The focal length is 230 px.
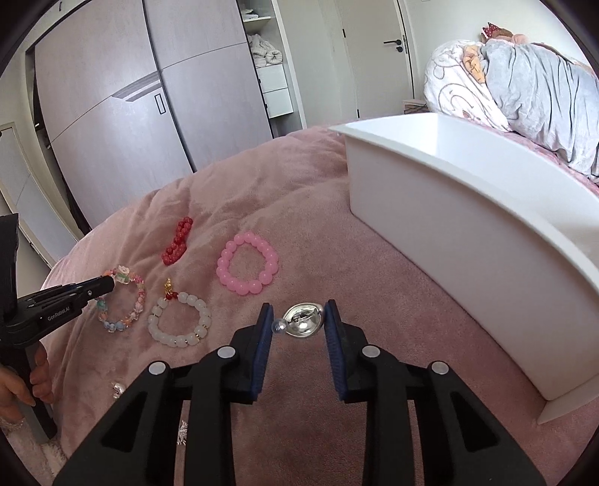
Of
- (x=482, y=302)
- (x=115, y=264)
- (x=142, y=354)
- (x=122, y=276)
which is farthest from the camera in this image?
(x=115, y=264)

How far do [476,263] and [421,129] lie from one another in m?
0.20

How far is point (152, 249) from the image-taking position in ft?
0.87

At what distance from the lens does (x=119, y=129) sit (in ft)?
3.18

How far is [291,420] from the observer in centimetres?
10.8

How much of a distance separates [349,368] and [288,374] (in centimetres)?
8.1

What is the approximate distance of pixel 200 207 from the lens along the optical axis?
0.31m

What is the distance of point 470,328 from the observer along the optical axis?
12.5cm

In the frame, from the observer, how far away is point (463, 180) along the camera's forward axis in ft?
0.31

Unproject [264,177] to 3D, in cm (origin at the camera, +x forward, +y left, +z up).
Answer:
(33.5, 5.2, 9.8)

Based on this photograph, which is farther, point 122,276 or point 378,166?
point 122,276

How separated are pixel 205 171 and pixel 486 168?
0.45m

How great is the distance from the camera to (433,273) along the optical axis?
16.0cm

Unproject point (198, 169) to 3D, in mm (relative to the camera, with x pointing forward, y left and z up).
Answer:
(1391, 673, 498)

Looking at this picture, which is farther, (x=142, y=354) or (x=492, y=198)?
(x=142, y=354)

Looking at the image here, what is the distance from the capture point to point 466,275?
0.13 metres

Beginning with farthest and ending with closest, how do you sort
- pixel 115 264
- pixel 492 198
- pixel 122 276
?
pixel 115 264 > pixel 122 276 > pixel 492 198

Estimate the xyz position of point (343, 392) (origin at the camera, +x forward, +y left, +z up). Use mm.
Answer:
(61, -14, -47)

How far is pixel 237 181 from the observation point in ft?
1.12

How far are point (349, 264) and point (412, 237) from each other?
0.188 feet

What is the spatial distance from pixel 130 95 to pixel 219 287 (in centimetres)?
150.4

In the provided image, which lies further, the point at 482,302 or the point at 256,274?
the point at 256,274

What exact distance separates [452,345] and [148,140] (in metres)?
1.61
